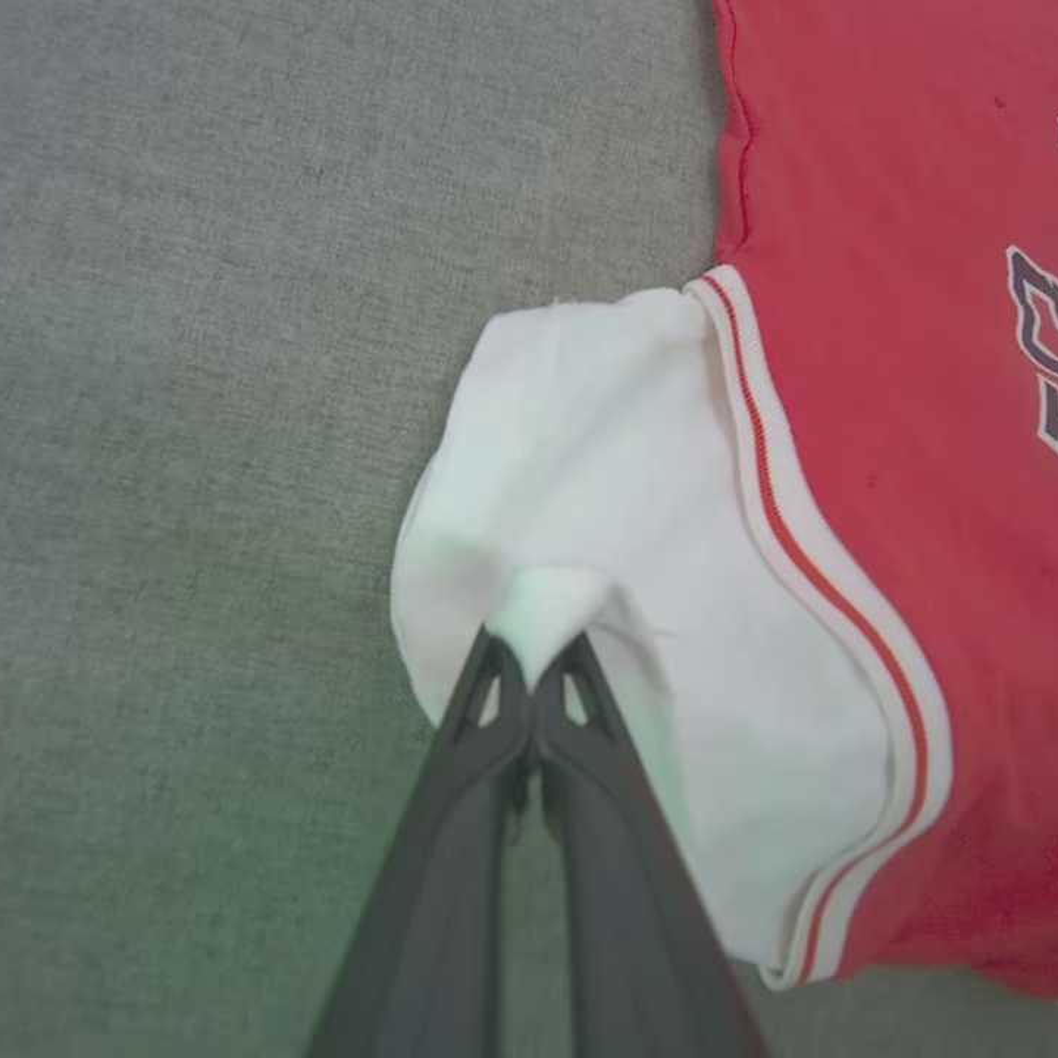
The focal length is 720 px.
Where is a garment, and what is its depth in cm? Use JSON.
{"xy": [578, 531], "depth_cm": 13.2}
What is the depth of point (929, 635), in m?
0.147
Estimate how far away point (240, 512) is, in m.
0.130
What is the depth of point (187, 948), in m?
0.115
